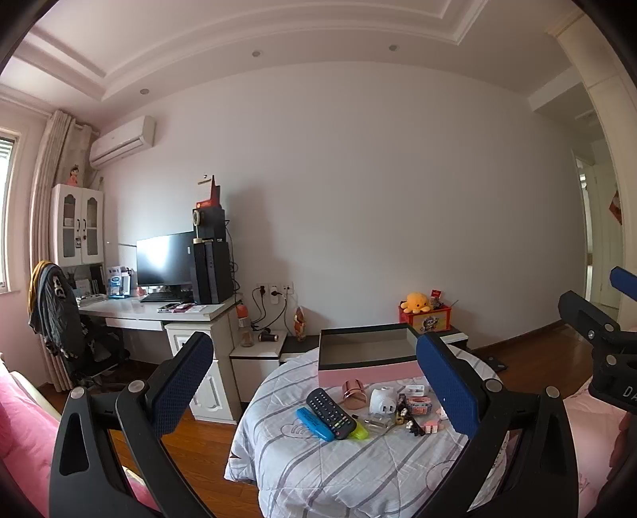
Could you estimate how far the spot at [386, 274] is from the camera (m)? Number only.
1.63
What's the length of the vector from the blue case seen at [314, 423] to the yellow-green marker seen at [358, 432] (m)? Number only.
0.08
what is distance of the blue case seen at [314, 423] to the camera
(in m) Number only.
0.36
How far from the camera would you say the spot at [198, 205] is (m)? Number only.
1.39
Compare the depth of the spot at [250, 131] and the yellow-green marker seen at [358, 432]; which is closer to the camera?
yellow-green marker seen at [358, 432]
